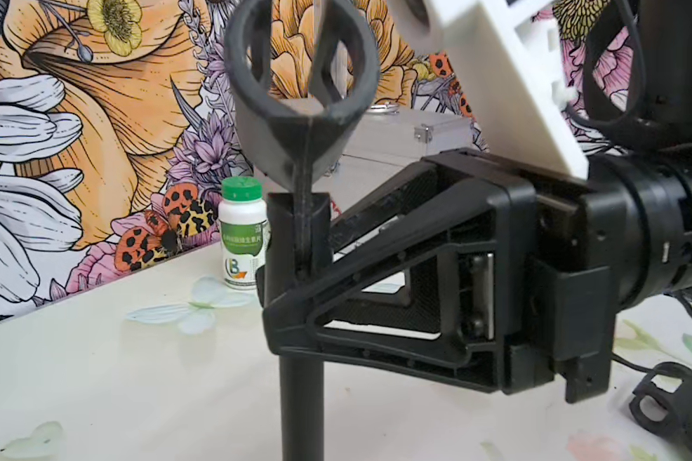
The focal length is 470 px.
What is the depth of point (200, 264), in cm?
56.3
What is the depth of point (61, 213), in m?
0.492
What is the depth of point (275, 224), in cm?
14.3
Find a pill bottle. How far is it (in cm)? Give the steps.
Location: (242, 216)
Endpoints: (242, 176), (242, 290)
Size in the image = 290 - 176 = 114 px
Physical size ≈ 11.2 cm
Distance = focal length × physical size / size in the image = 470 × 11.2 / 114 = 46.2 cm
